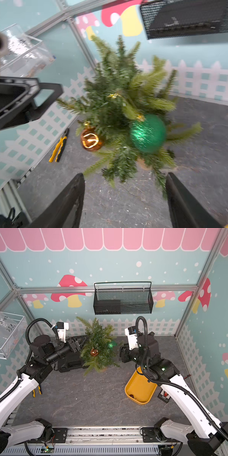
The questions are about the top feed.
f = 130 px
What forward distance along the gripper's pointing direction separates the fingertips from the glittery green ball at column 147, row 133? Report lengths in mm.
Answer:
94
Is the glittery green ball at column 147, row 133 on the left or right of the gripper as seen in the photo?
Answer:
right
